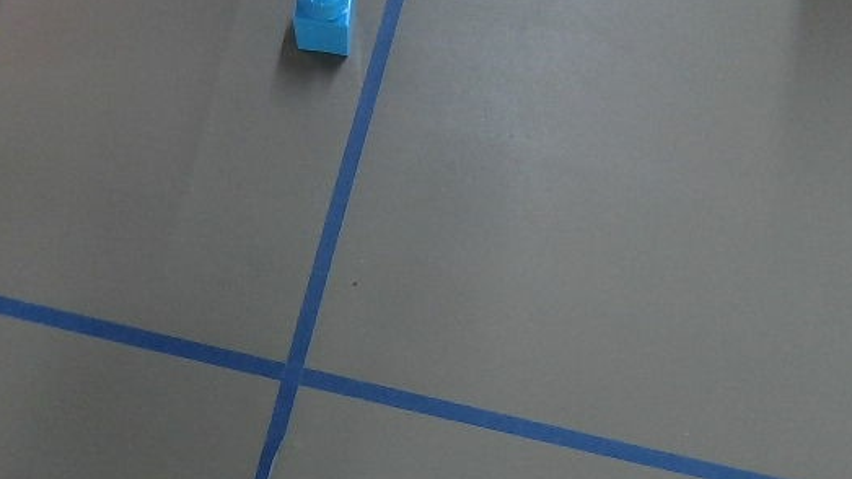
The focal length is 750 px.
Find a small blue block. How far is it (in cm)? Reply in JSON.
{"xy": [324, 7], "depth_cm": 40.9}
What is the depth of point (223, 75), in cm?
44.6
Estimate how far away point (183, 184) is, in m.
0.43
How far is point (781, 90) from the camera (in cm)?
47.9
